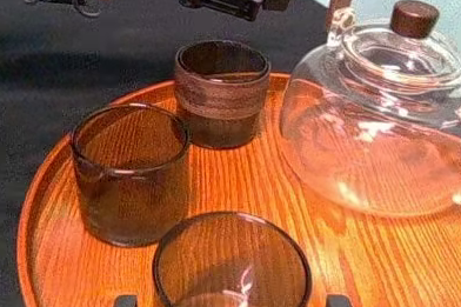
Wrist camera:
**Question:** Who's farther from the camera here, the thick-rimmed brown cup @ column 229, row 68 or the teapot?
**Answer:** The thick-rimmed brown cup is farther.

**Question:** will need to grip the thick-rimmed brown cup @ column 229, row 68, how wide is it
Round it.
**Answer:** 7 cm

